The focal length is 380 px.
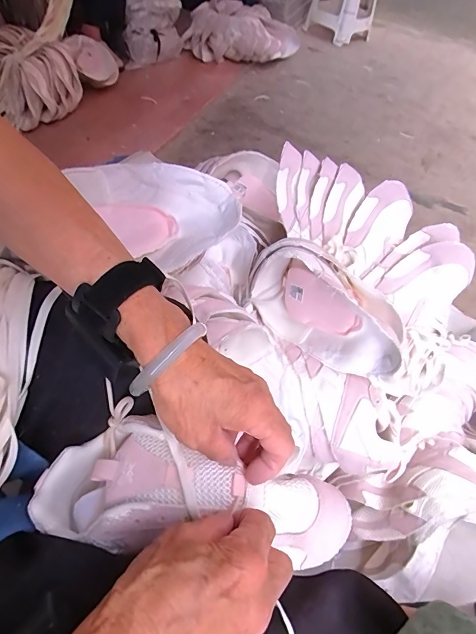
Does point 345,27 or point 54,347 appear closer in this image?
point 54,347

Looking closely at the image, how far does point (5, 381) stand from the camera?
299 millimetres

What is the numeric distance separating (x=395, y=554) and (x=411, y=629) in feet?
0.483

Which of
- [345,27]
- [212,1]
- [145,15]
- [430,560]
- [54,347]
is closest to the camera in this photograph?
[54,347]

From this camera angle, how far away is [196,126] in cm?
129.5

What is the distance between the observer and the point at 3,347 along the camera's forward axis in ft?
1.020

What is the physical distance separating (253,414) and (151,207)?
295 millimetres

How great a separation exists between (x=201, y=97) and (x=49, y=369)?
4.725ft

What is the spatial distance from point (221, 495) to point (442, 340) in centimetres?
41.1

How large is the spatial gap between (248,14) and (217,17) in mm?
143

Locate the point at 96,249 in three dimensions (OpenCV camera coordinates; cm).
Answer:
(-9.1, -4.3, 24.2)

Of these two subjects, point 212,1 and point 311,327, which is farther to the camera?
point 212,1

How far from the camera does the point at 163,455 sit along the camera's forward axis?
0.296 m

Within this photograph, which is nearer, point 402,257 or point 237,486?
point 237,486

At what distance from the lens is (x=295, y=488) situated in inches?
11.17

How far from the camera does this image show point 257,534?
0.217 meters

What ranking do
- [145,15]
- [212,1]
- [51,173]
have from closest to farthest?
1. [51,173]
2. [145,15]
3. [212,1]

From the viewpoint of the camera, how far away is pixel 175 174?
437mm

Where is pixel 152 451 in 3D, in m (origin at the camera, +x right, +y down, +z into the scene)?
(-0.068, 0.107, 0.299)

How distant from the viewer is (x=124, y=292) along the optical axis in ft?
0.786

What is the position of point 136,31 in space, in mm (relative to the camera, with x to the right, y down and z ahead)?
(-415, -1170, 1545)

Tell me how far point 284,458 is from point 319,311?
11.76 inches

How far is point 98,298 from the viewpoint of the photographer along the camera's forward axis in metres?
0.242
